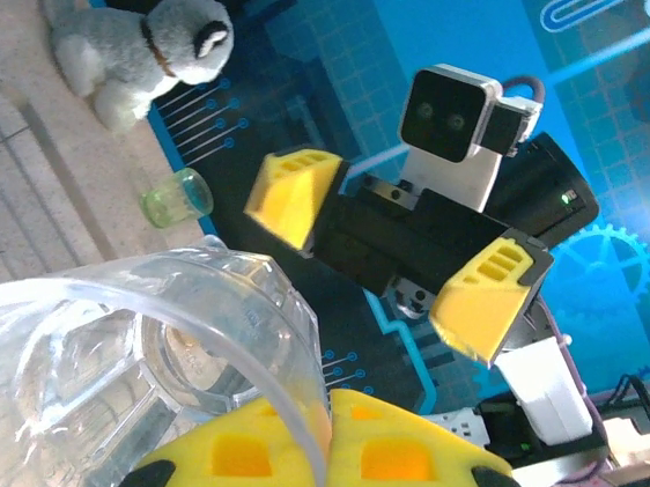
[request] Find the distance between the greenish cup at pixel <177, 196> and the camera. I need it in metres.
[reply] 0.633 metres.
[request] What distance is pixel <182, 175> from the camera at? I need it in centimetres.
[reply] 63.3 centimetres.
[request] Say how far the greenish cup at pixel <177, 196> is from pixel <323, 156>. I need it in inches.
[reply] 17.1 inches.
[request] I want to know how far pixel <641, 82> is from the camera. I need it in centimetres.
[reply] 65.3 centimetres.
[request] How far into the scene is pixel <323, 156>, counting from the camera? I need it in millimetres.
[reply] 251 millimetres.
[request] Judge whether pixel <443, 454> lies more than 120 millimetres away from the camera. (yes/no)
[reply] No.
